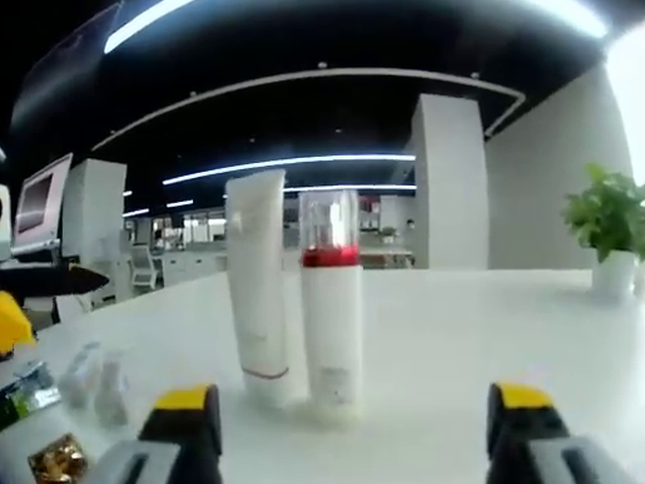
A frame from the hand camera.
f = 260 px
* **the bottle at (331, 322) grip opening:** 1.5 in
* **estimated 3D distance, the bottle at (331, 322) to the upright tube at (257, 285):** 2.3 in
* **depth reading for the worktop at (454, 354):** 11.3 in
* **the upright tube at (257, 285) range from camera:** 6.8 in
